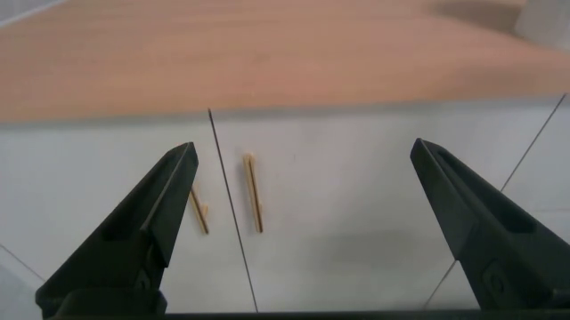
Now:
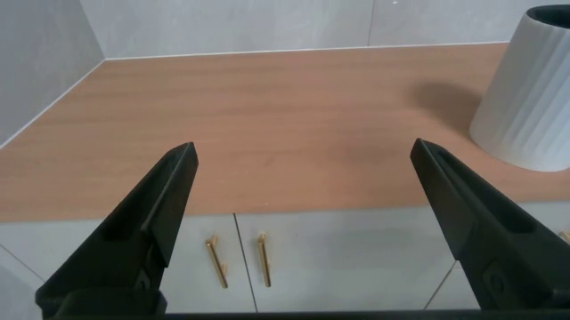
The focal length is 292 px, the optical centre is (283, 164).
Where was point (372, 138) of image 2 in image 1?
[391, 38]
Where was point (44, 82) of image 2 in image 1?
out of view
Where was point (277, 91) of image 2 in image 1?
[271, 11]
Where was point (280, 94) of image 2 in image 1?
[274, 13]
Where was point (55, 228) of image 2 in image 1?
out of view
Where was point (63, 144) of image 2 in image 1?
out of view
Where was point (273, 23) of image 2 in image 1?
out of view
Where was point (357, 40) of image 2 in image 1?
out of view
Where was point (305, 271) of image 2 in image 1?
[307, 214]
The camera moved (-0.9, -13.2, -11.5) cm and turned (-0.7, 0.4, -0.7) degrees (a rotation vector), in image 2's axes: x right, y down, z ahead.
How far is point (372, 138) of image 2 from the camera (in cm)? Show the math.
Match in image 1: (391, 38)
Lens distortion: small
Without the rotation = (391, 38) rotated by (0.7, -0.4, 0.7) degrees = (391, 35)
Shift in y = 35 - 138 = -103 px
Pixels from centre = 35 - 164 = -129 px
Depth = (focal length * move down - pixels from centre * move ahead) / shift = (292 * (-13.2) - (-129) * (-11.5)) / (-103) = (-3854.4 - 1483.5) / (-103) = -5337.9 / (-103) = 51.8 cm
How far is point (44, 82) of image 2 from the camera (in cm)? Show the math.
Match in image 1: out of view, so can't triangulate
Estimated depth ≈ 64.8 cm
